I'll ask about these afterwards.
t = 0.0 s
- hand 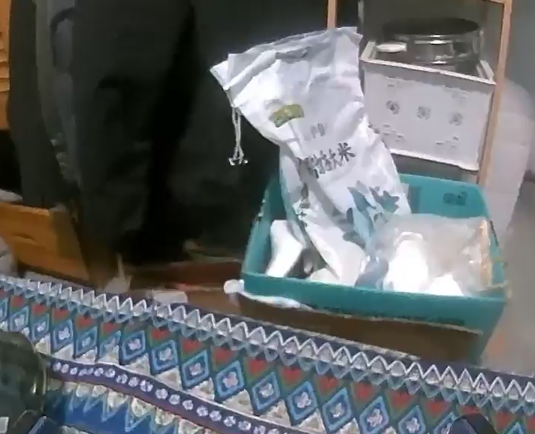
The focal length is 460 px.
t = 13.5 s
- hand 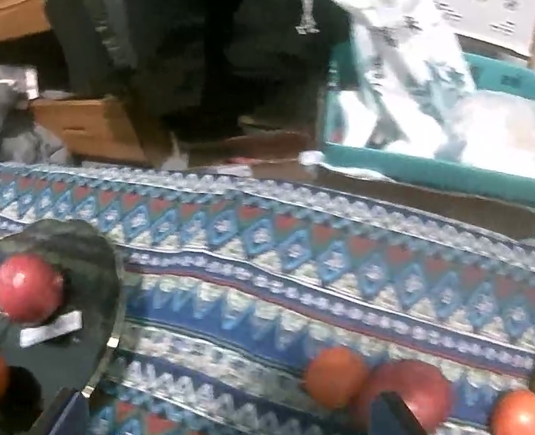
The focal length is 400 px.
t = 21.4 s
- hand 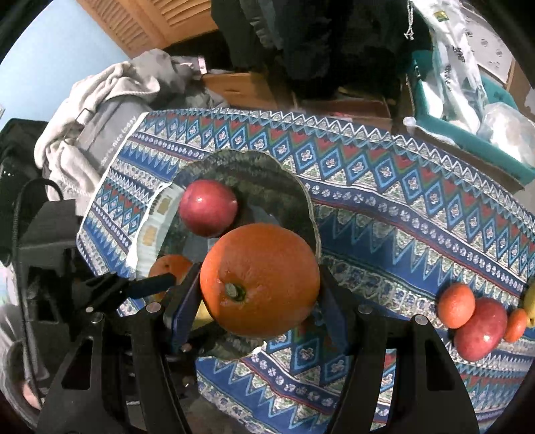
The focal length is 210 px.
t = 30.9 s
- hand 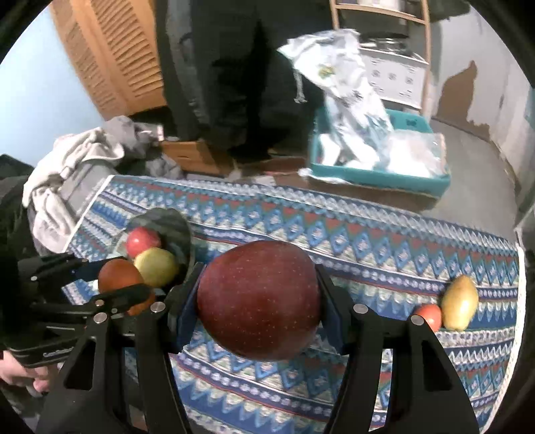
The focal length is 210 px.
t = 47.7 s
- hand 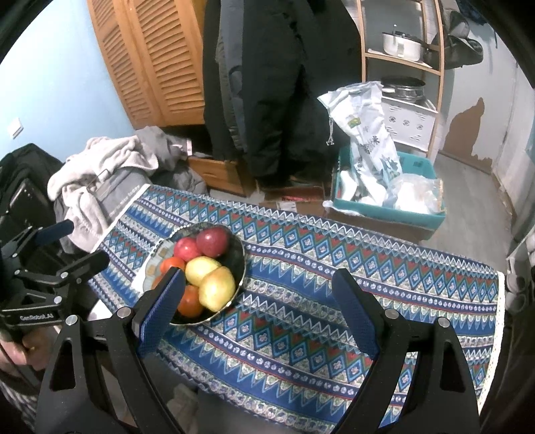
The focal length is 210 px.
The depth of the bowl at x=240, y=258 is 40.2 cm.
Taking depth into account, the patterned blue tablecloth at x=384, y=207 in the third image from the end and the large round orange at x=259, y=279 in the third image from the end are 16.9 cm apart.
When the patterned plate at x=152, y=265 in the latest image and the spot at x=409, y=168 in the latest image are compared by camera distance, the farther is the spot at x=409, y=168 in the latest image.
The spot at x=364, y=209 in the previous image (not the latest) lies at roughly 29.4 cm from the camera.
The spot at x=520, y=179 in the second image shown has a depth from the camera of 42.8 cm.
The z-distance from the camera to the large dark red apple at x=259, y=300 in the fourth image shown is 8.1 cm.
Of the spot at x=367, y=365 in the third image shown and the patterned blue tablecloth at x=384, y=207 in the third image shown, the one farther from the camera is the patterned blue tablecloth at x=384, y=207 in the third image shown.
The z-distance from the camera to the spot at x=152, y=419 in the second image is 26.4 cm.
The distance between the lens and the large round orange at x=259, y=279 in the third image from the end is 8.2 cm.
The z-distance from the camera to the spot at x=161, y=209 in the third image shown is 31.5 cm.
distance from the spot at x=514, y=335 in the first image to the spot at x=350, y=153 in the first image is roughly 61.2 cm
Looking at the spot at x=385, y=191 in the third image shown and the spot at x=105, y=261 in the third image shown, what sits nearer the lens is the spot at x=385, y=191 in the third image shown.
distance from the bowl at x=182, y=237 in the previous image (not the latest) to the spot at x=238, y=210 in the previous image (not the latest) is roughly 12.0 cm
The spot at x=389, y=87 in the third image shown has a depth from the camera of 43.1 cm.
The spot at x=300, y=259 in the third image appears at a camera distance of 9.0 cm.
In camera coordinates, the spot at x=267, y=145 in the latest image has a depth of 60.1 cm.
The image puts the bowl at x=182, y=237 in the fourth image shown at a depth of 37.0 cm.
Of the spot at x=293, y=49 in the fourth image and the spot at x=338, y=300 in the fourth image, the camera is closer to the spot at x=338, y=300 in the fourth image.
